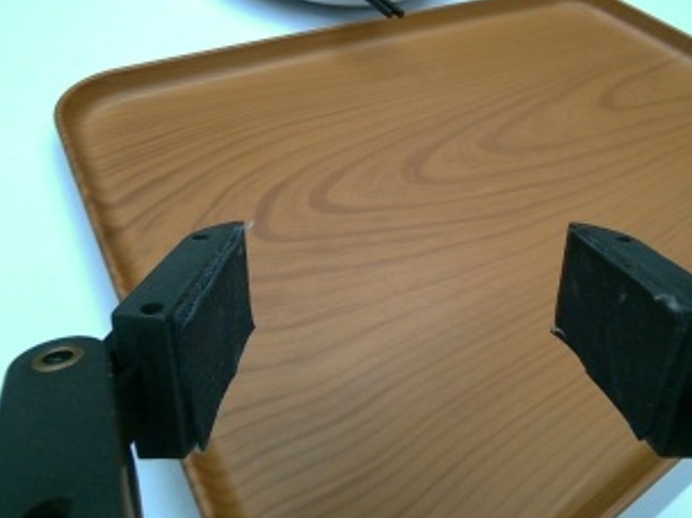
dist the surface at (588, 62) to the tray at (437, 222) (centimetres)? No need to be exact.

19 cm

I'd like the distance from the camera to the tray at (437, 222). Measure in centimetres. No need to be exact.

20 cm

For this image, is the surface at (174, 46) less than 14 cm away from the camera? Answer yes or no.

no

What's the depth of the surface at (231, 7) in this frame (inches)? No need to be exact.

13 in

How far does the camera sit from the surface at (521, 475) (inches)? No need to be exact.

6 in

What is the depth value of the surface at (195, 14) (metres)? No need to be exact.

0.31 m

